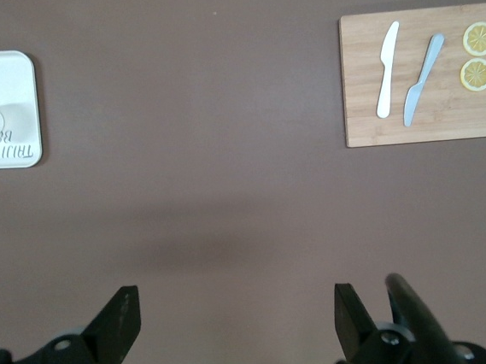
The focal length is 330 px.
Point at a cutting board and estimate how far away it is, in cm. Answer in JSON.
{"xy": [450, 112], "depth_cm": 59.9}
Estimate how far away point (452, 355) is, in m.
0.092
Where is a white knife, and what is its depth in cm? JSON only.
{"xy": [388, 48], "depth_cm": 59.2}
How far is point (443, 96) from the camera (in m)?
0.596
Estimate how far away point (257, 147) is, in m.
0.629
